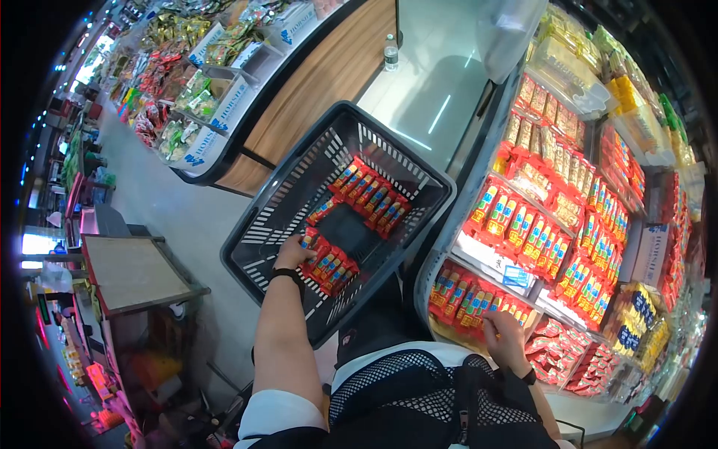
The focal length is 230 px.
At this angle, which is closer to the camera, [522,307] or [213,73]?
[522,307]

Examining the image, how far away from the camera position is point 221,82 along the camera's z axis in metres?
0.536

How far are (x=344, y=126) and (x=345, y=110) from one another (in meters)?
0.046

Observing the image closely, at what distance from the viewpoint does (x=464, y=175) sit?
55.9cm

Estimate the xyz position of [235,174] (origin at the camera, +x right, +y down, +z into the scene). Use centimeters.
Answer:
(-51.1, -19.7, 75.4)

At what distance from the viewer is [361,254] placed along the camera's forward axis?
0.676 metres

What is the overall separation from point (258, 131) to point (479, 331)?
92.4cm

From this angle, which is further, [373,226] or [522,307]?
[373,226]

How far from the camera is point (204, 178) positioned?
0.667 m

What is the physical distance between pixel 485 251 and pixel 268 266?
546 millimetres

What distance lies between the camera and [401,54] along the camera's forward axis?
1.282 m

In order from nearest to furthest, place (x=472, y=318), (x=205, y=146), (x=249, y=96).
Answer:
1. (x=472, y=318)
2. (x=205, y=146)
3. (x=249, y=96)

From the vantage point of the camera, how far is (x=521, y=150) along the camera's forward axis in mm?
406

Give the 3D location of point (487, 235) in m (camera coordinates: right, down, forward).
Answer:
(0.246, 0.019, 0.437)

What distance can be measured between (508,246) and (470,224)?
0.107m

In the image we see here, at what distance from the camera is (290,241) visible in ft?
1.880

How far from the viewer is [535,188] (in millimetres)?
403

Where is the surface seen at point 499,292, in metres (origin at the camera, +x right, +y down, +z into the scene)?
(0.304, 0.157, 0.465)

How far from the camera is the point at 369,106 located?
1.304 metres

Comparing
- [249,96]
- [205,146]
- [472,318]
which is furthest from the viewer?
[249,96]

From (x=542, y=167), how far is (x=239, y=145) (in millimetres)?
899

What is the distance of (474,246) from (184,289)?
164.0cm
